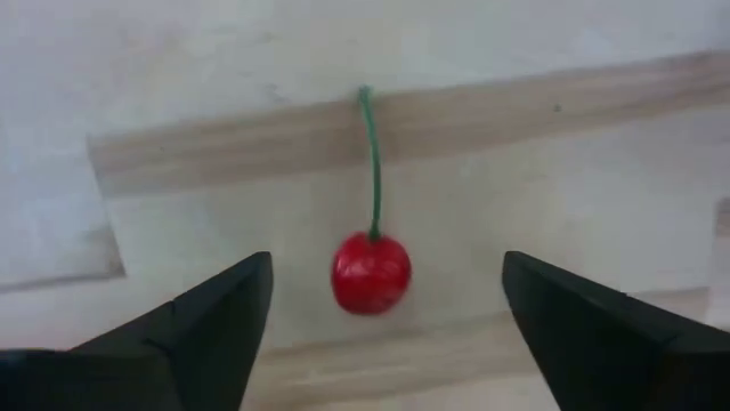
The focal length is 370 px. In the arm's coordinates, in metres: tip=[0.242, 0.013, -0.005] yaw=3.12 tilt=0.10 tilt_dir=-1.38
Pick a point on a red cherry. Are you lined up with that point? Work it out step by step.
Red cherry: at (371, 274)
Where the gripper would land: (399, 266)
Offset right in the picture ≈ -0.008 m
Offset up in the picture ≈ 0.003 m
Picture right, in the arm's axes = (cos(yaw), sin(yaw)) = (cos(3.12), sin(3.12)) = (-1.000, 0.022)
Picture up, in the arm's axes = (-sin(yaw), cos(yaw)) = (-0.022, -1.000)
Move = offset right * picture right + offset up * picture up = -0.008 * (-1.000, 0.022) + 0.003 * (-0.022, -1.000) = (0.008, -0.003) m
New position = tip + move = (0.242, 0.013) + (0.008, -0.003) = (0.250, 0.010) m
Length of the move = sqrt(0.008^2 + (-0.003)^2) = 0.009 m
Lined up (within 0.02 m)? 0.009 < 0.02, so yes
